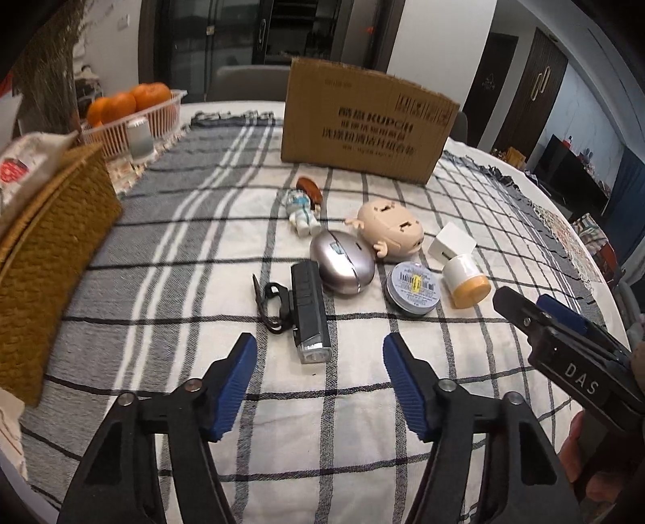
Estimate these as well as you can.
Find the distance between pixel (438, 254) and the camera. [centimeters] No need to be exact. Roughly 25 centimetres.
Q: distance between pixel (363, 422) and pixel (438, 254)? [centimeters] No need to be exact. Roughly 19 centimetres.
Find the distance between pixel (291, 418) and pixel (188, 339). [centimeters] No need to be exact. Roughly 9 centimetres.
